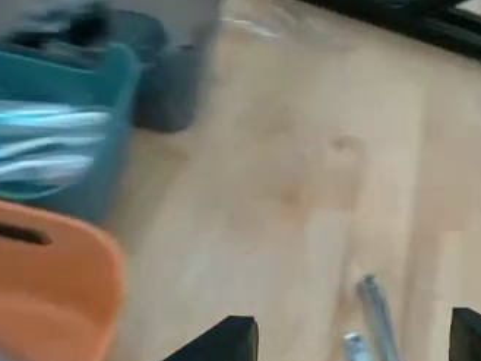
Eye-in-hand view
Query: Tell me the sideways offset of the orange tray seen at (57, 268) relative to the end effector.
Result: 5.8 in to the left
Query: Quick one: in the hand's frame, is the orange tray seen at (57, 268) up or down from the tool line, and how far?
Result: 1.8 in down
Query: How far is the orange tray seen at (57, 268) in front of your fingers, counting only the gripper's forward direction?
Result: 5.5 in
